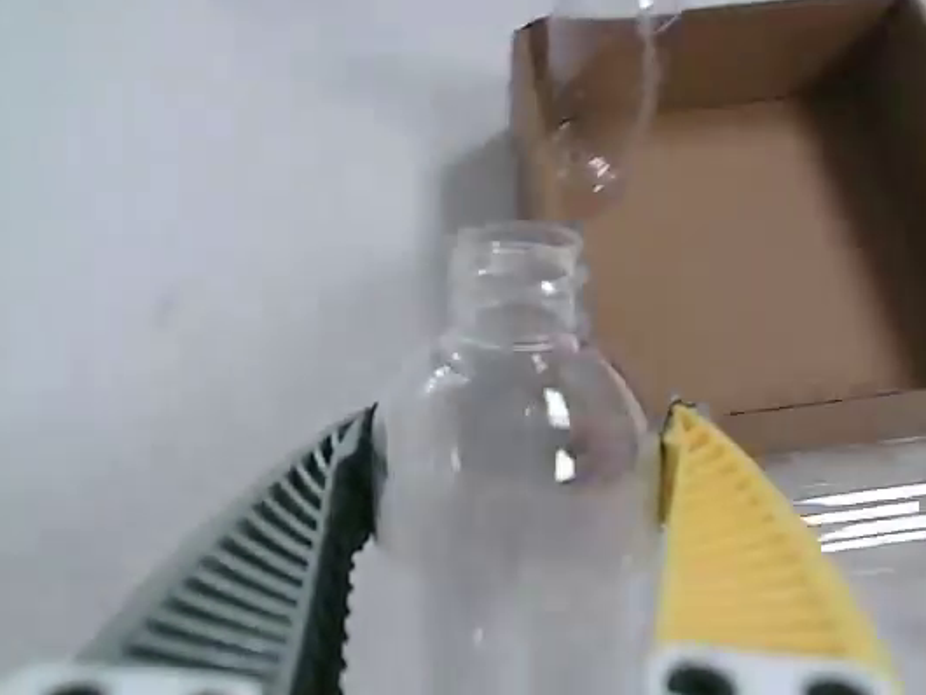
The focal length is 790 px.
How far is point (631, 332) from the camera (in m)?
0.28
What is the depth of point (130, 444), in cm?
27.0
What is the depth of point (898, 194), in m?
0.30
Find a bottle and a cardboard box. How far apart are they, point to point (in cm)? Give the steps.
Bottle: pixel (518, 449), depth ≈ 10.2 cm
Cardboard box: pixel (801, 254), depth ≈ 29.9 cm
Offset across the image ≈ 12.6 cm
Depth offset = 29.9 − 10.2 = 19.7 cm
Total distance = √(offset across the image² + depth offset²) = √(12.6² + 19.7²) = 23.4 cm
